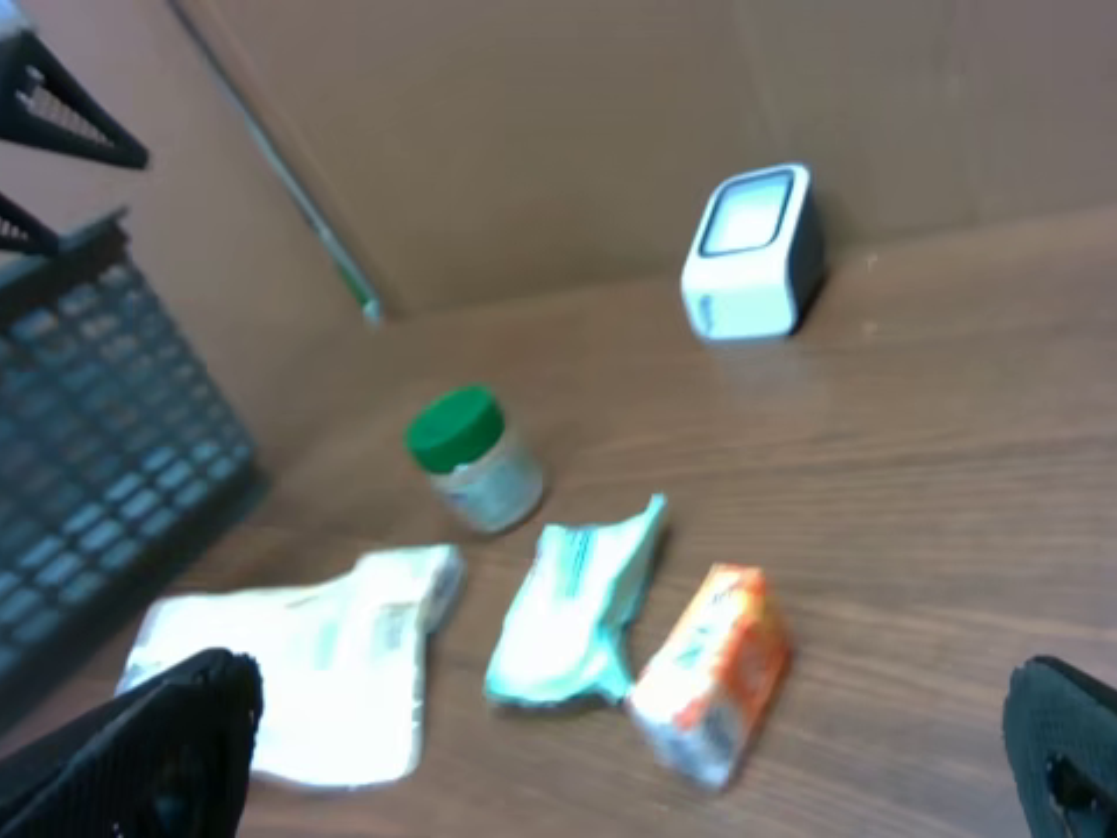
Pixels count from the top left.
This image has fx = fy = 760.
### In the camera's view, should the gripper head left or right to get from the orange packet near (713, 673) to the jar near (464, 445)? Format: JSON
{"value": "left"}

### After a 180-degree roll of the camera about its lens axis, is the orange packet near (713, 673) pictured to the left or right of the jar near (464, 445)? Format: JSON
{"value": "left"}

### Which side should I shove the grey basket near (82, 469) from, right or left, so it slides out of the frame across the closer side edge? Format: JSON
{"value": "right"}

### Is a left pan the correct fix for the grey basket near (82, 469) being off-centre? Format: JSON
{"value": "yes"}

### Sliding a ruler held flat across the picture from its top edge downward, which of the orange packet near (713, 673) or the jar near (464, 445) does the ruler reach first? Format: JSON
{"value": "the jar"}

